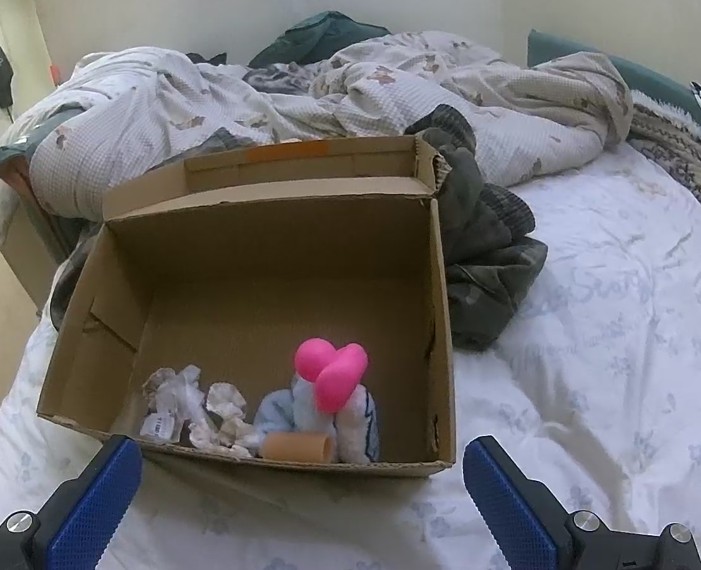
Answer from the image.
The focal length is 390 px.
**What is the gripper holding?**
Nothing

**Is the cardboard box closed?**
No, the cardboard box is open.

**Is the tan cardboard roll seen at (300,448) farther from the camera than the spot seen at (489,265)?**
Nope

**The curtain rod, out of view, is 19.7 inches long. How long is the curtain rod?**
The curtain rod is 19.7 inches long.

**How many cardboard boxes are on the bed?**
One

